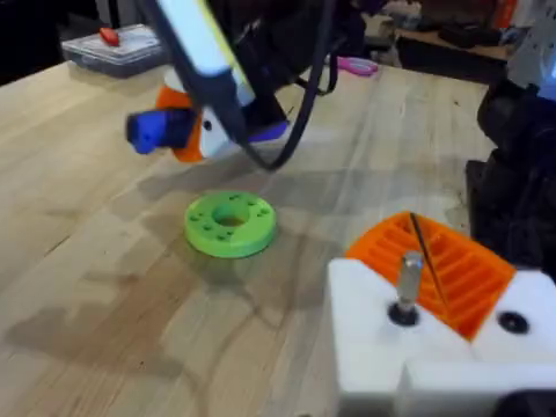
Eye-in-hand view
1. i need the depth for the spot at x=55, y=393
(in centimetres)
28.5 cm.
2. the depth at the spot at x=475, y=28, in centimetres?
162.2 cm.
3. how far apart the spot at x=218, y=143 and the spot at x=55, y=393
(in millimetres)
234 mm.
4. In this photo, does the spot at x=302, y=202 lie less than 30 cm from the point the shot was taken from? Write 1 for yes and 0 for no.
0
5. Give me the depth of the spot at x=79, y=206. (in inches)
17.5 in.
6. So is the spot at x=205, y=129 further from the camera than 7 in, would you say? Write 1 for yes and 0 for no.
1
